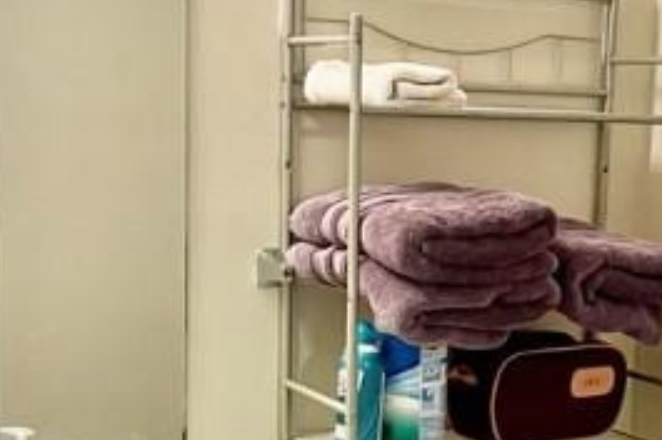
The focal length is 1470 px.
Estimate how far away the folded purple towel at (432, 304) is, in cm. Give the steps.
Opposite edges: (288, 272), (556, 306)
Actual span: about 34.4 cm
Apparent span = sqrt((556 - 288)^2 + (306 - 272)^2) = 270 px
Depth = focal length * actual span / apparent span = 1470 * 34.4 / 270 = 187.3 cm
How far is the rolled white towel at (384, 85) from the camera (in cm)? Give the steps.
Opposite edges: (302, 87), (464, 90)
Actual span: about 21.3 cm
Apparent span = sqrt((464 - 302)^2 + (90 - 87)^2) = 162 px
Depth = focal length * actual span / apparent span = 1470 * 21.3 / 162 = 193.3 cm
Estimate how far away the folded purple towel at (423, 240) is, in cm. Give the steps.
Opposite edges: (288, 234), (556, 234)
Actual span: about 33.6 cm
Apparent span = 556 - 288 = 268 px
Depth = focal length * actual span / apparent span = 1470 * 33.6 / 268 = 184.3 cm
